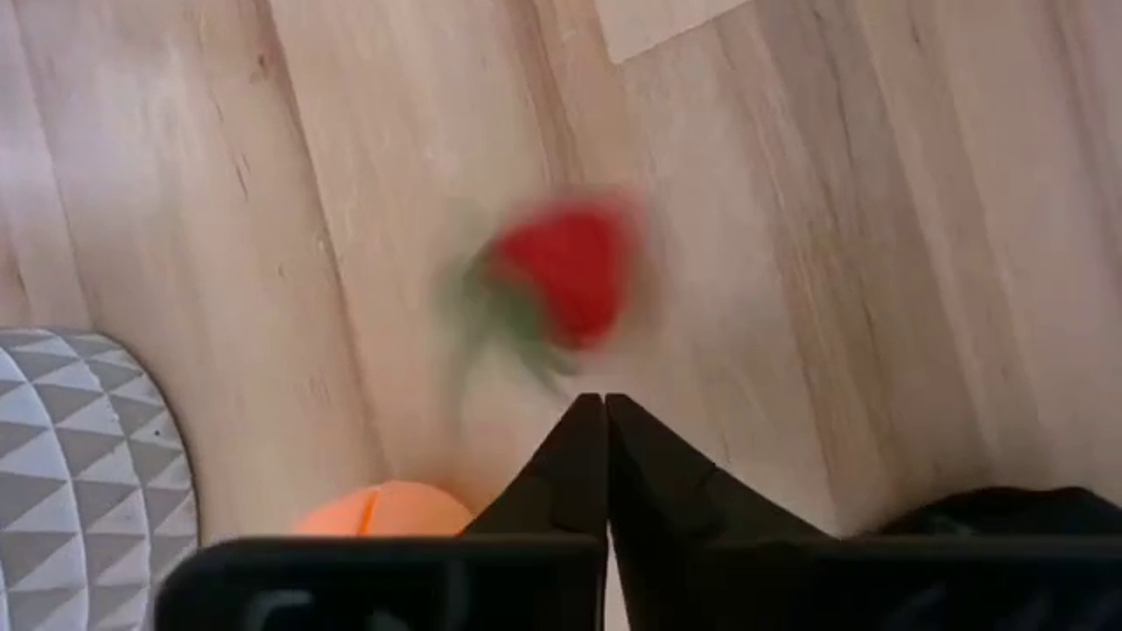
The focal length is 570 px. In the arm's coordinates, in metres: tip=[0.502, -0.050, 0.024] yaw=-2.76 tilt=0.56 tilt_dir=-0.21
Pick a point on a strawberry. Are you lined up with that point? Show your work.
Strawberry: pixel (565, 277)
Going straight down, the gripper lands at: (647, 397)
Error right in the image ≈ -0.020 m
Error up in the image ≈ 0.026 m
Image right, in the arm's axes = (cos(yaw), sin(yaw)) = (cos(-2.76), sin(-2.76)) = (-0.928, -0.372)
Image up, in the arm's axes = (-sin(yaw), cos(yaw)) = (0.372, -0.928)
Move = error right × image right + error up × image up = -0.020 × (-0.928, -0.372) + 0.026 × (0.372, -0.928) = (0.028, -0.017) m
New position = tip + move = (0.502, -0.050) + (0.028, -0.017) = (0.530, -0.067) m
Length of the move = √(0.028² + (-0.017)²) = 0.033 m
Lined up (within 0.02 m)? 0.033 ≥ 0.02, so no
